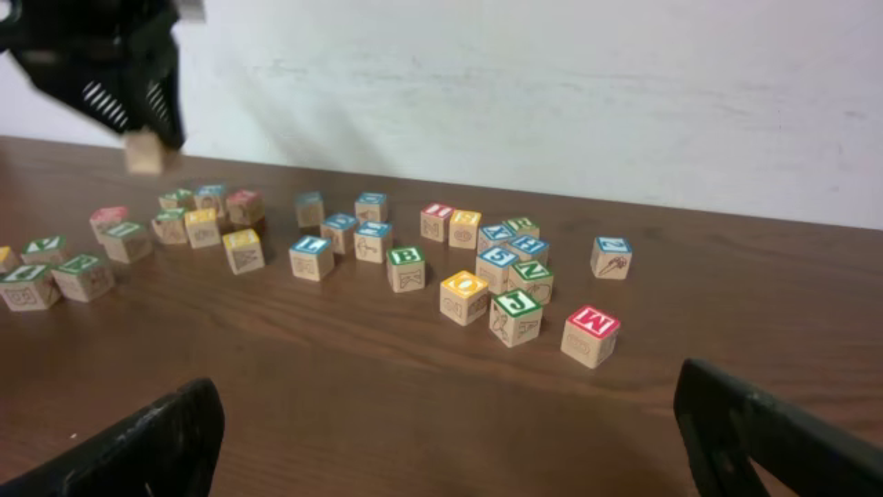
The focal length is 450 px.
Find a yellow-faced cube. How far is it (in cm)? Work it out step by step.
Pixel: (464, 297)
Edge pixels: (464, 271), (464, 325)
Apparent span = 325 − 271 = 54 px
Physical span ≈ 4.6 cm
Depth = focal length × physical span / apparent span = 450 × 4.6 / 54 = 38.3 cm
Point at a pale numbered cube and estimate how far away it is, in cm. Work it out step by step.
Pixel: (611, 249)
Edge pixels: (591, 256), (631, 259)
Apparent span = √((631 − 591)² + (259 − 256)²) = 40 px
Physical span ≈ 3.6 cm
Depth = focal length × physical span / apparent span = 450 × 3.6 / 40 = 40.5 cm
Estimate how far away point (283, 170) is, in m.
0.68
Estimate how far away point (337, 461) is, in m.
0.27
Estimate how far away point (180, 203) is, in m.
0.52
